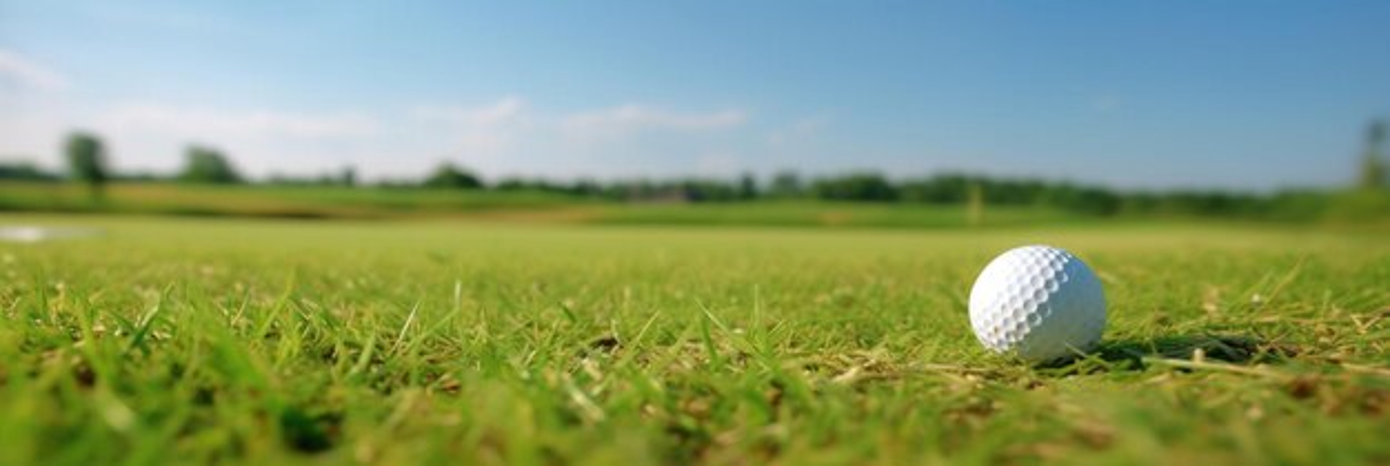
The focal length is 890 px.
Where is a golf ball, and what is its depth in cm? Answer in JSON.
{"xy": [1038, 305], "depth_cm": 28.5}
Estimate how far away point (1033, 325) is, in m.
0.283
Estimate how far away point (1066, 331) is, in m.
0.283
